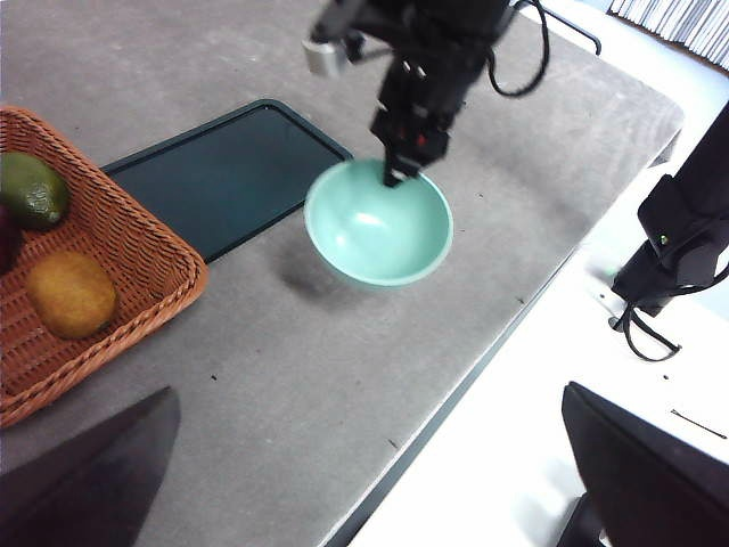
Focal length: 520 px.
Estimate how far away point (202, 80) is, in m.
0.677
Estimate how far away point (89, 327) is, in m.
0.399
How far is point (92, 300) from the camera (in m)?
0.398
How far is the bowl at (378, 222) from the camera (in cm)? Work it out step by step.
True size ≈ 13.5 cm
Opposite edges: (305, 198), (449, 248)
Apparent size = √((449 − 305)² + (248 − 198)²) = 152 px
Depth = focal length × true size ÷ apparent size = 520 × 13.5 ÷ 152 = 46.2 cm
